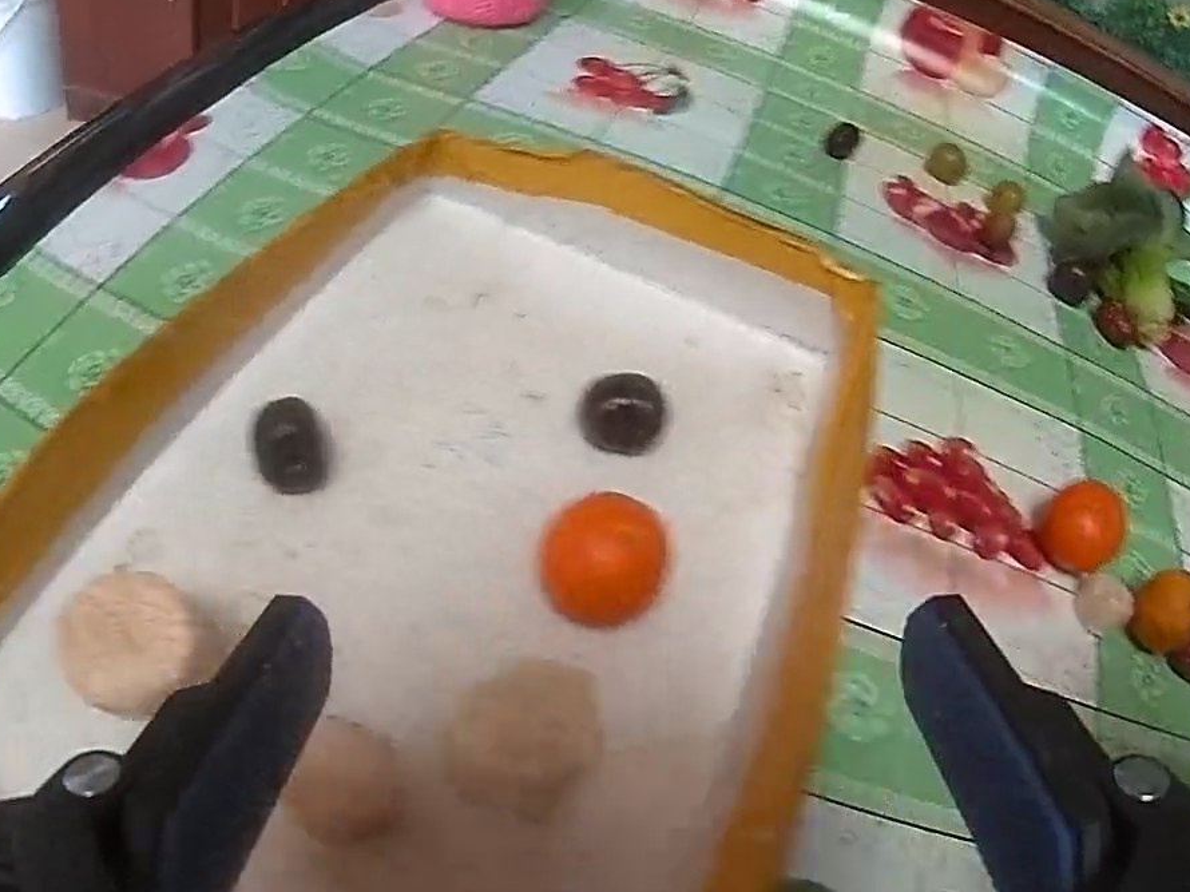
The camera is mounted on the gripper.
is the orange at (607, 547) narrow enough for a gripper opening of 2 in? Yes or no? Yes.
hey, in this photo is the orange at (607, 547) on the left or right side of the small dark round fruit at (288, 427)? right
